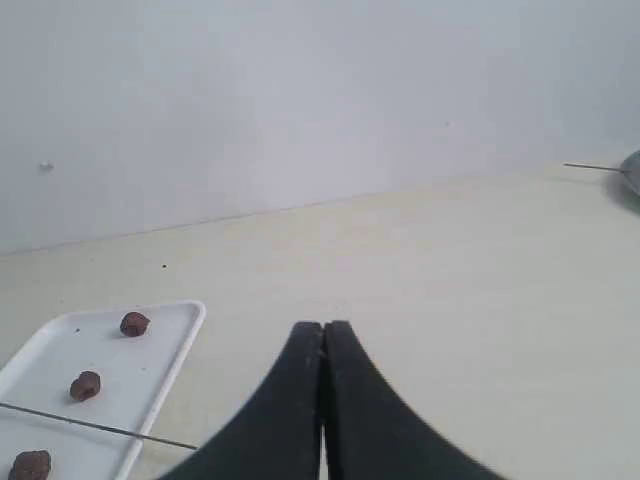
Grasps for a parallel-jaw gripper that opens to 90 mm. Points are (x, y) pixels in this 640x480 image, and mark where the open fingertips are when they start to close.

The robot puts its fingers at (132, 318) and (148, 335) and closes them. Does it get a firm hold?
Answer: Yes

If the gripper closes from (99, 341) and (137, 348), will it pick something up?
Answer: No

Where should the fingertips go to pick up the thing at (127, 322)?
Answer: [[111, 340], [160, 317]]

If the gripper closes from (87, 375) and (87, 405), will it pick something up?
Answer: Yes

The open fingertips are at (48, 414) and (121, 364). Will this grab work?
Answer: Yes

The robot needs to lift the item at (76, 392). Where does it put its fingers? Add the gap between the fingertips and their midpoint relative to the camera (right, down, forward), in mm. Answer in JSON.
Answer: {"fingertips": [[87, 367], [87, 415]], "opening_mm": 63, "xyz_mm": [-196, 144, 422]}

